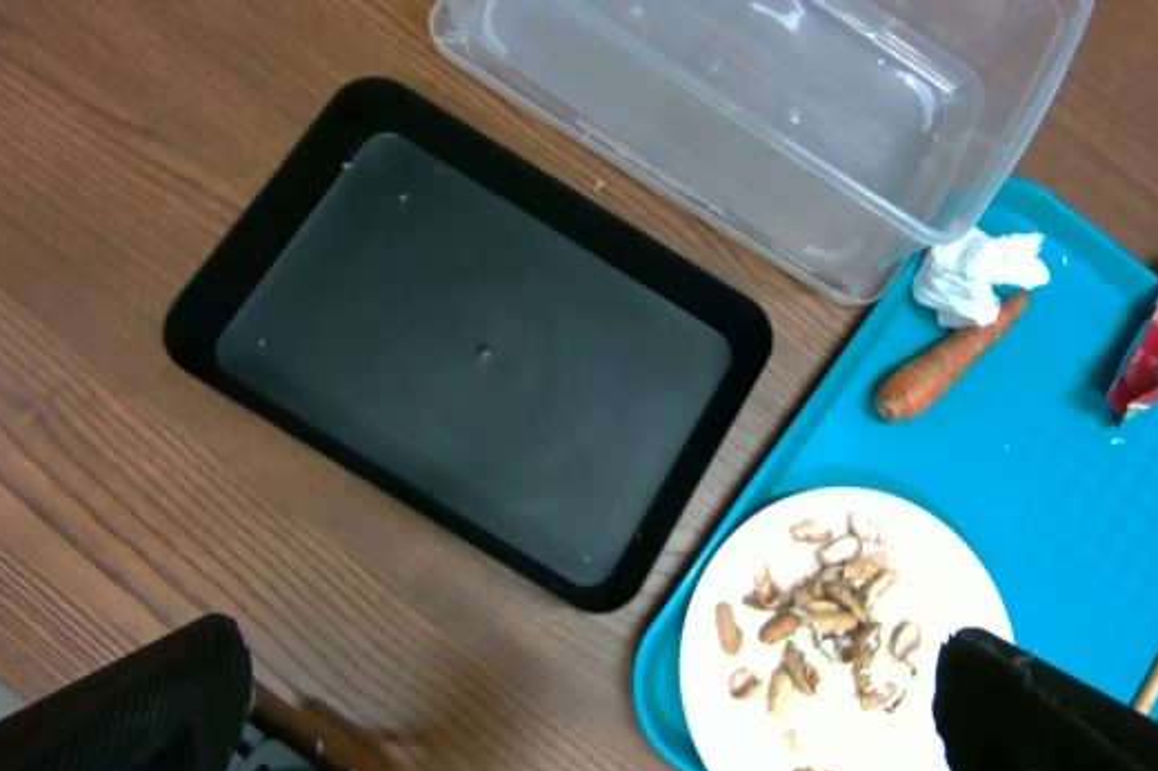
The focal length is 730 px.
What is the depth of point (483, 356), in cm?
39.9
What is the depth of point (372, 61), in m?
0.421
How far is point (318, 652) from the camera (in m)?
0.364
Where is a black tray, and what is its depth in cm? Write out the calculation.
Pixel: (472, 367)
Edge pixels: (253, 202), (700, 476)
Span in pixels = √((700 - 253)² + (476 - 202)²) = 524 px
Physical span ≈ 27.7 cm
Distance = focal length × physical span / span in pixels = 730 × 27.7 / 524 = 38.6 cm
